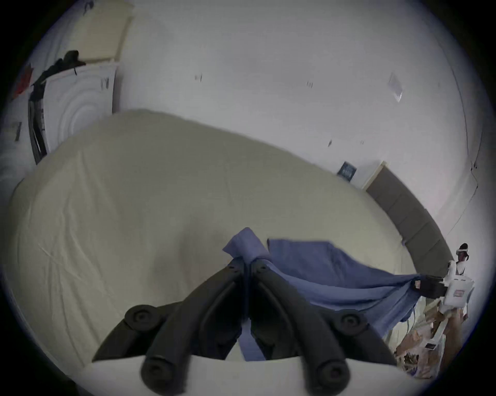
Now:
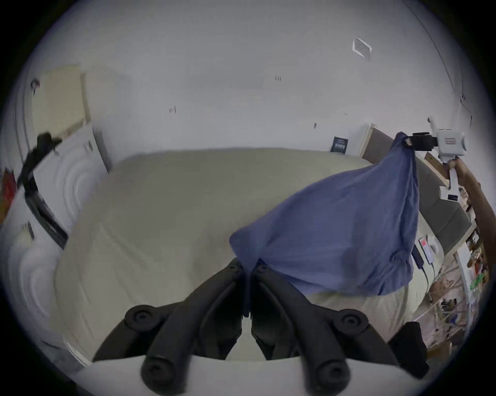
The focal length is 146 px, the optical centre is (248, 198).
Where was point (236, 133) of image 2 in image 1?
[251, 123]
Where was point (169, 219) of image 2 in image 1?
[148, 166]
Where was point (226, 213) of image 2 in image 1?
[213, 182]
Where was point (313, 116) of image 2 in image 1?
[331, 134]
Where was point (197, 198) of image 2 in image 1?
[187, 158]
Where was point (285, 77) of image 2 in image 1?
[316, 86]
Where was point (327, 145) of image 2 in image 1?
[335, 168]
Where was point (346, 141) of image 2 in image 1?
[354, 170]
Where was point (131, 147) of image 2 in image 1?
[144, 101]
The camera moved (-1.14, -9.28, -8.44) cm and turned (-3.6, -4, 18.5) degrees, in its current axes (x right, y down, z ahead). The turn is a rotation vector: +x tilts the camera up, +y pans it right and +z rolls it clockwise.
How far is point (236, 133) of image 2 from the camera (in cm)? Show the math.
Same point in image 1: (251, 123)
Lens distortion: too large to triangulate
Estimated depth ≈ 89.9 cm
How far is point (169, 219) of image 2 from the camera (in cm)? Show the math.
Same point in image 1: (148, 166)
Lens distortion: too large to triangulate
Estimated depth ≈ 45.1 cm
